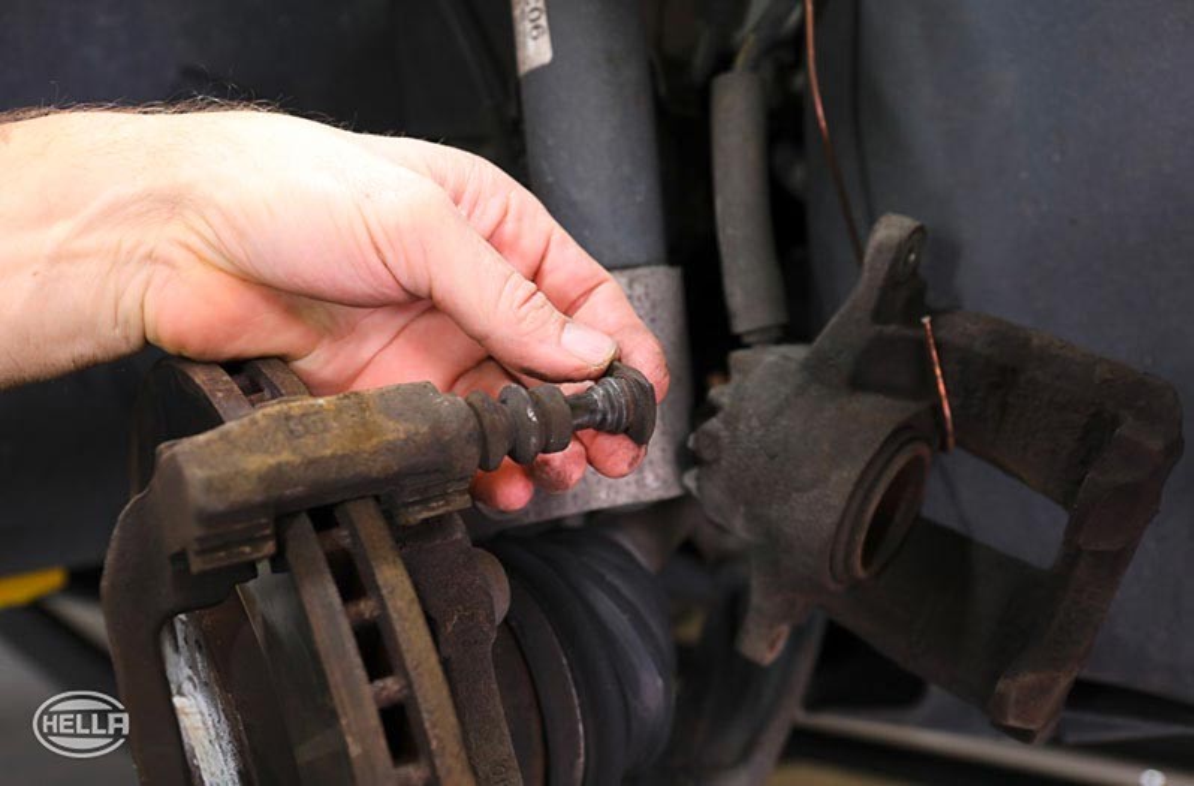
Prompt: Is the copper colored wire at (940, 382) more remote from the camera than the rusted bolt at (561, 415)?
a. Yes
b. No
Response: a

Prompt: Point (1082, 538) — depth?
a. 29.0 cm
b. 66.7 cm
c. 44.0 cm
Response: c

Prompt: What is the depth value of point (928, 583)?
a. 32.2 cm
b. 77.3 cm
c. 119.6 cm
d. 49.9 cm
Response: d

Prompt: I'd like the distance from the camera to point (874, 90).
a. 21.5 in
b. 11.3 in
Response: a

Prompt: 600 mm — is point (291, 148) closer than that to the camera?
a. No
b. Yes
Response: b

